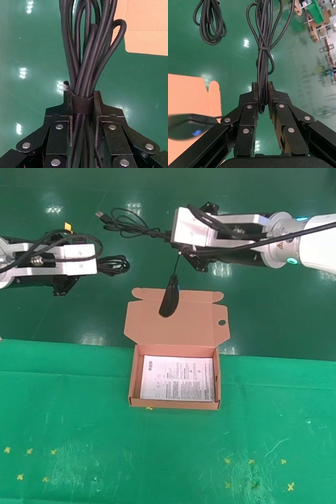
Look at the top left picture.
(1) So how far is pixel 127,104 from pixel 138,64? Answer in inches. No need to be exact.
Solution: approx 4 inches
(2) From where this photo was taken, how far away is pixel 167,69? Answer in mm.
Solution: Somewhere near 475 millimeters.
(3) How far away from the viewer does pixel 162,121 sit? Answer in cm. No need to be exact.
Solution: Looks like 48 centimeters.
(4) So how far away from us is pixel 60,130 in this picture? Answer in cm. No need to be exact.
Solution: Somewhere near 12 centimeters.
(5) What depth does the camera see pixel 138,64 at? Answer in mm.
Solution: 524 millimeters, roughly.
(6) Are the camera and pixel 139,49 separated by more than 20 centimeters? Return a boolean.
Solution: true
